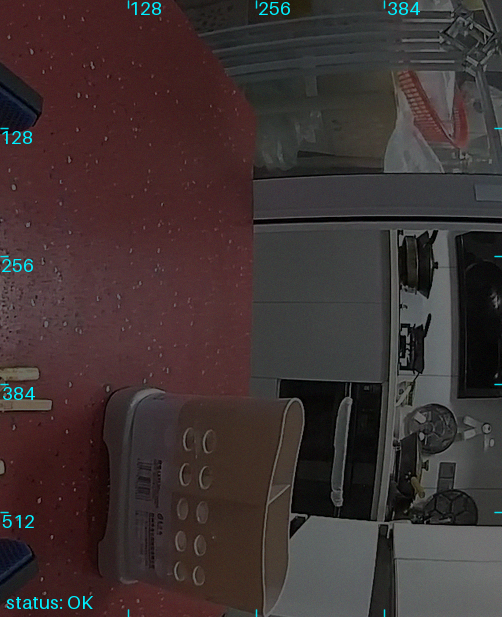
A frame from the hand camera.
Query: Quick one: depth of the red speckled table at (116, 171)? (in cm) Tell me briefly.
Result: About 34.9 centimetres.
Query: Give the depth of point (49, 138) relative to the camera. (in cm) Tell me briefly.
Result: Roughly 27.2 centimetres.
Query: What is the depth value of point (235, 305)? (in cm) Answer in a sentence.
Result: I'd say 62.8 centimetres.
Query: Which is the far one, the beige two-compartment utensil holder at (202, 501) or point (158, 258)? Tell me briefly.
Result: Point (158, 258).
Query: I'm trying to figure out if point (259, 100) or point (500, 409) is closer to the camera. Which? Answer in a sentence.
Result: Point (259, 100) is the nearer one.
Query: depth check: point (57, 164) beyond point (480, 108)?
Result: no
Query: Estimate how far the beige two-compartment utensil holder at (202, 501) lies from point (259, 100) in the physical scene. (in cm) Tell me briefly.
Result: Estimated: 75.7 centimetres.
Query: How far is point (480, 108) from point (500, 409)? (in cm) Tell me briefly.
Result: 198.2 centimetres
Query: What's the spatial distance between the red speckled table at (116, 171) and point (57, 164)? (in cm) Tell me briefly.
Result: About 7.2 centimetres, straight-line.
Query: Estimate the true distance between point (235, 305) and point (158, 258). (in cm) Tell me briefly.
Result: Roughly 22.2 centimetres in a straight line.
